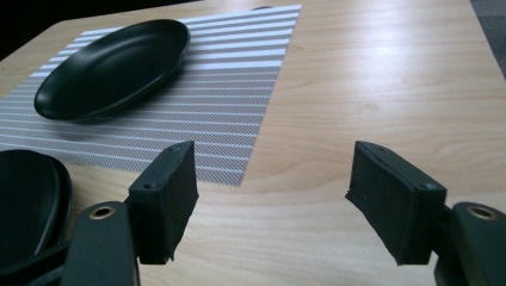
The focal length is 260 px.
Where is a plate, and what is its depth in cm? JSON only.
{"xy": [116, 69], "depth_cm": 36.4}
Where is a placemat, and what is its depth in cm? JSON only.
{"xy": [205, 110], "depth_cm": 26.6}
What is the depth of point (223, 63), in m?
0.316
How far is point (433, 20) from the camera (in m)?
0.268
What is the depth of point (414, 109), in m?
0.205
